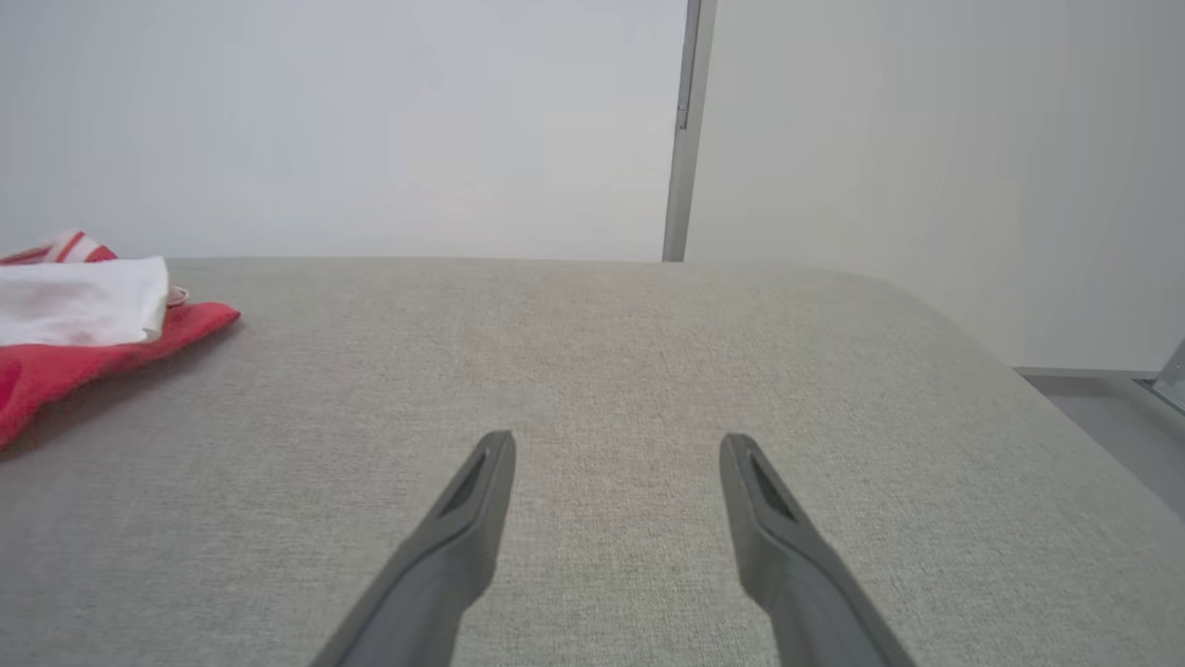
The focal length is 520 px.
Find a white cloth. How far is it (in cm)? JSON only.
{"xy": [74, 302], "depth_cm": 24.7}
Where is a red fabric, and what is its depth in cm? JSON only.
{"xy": [45, 374], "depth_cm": 22.8}
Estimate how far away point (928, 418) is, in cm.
30.8
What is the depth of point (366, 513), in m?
0.22
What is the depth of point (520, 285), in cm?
41.2
